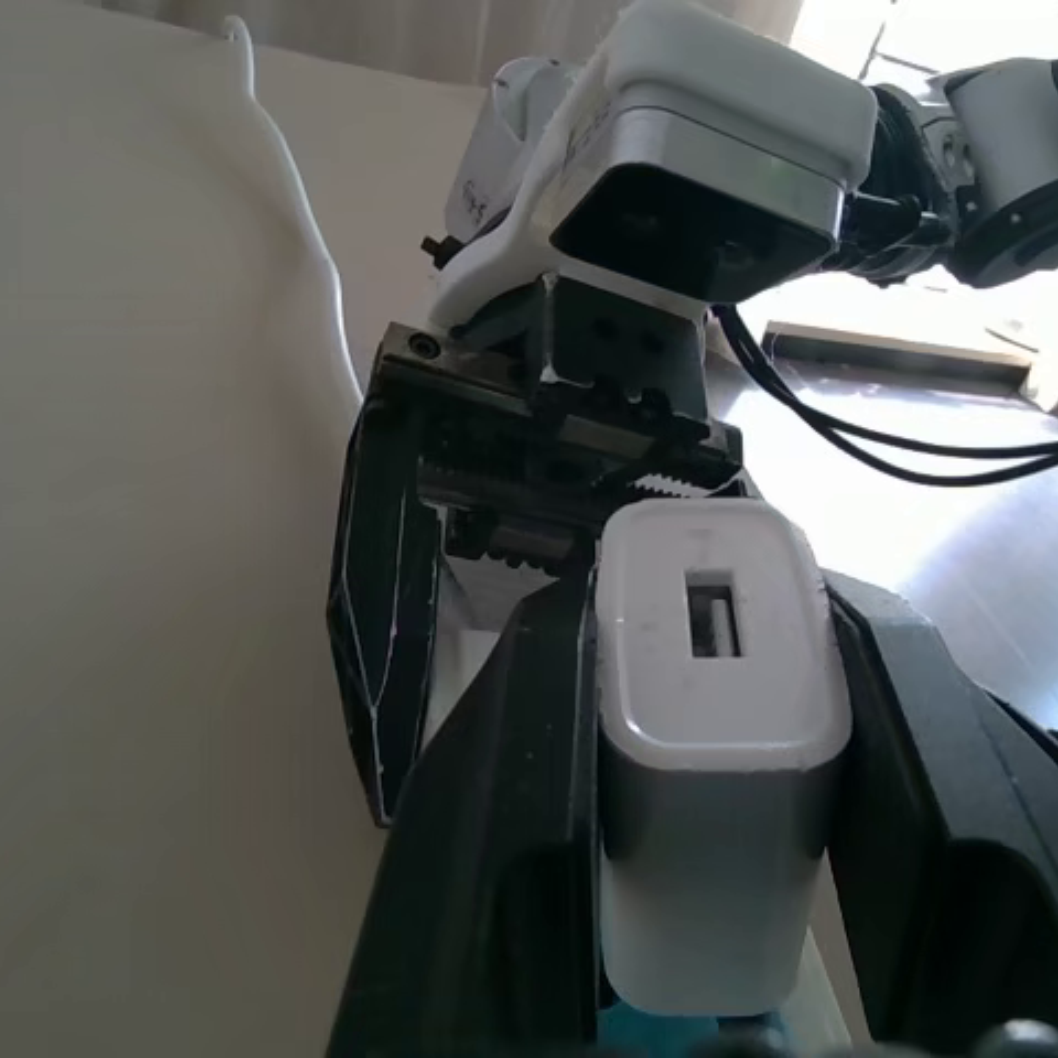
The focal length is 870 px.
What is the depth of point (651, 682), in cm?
7.5
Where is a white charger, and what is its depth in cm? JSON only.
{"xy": [713, 761], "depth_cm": 7.1}
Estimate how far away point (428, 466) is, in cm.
16.7
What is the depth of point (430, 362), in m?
0.15
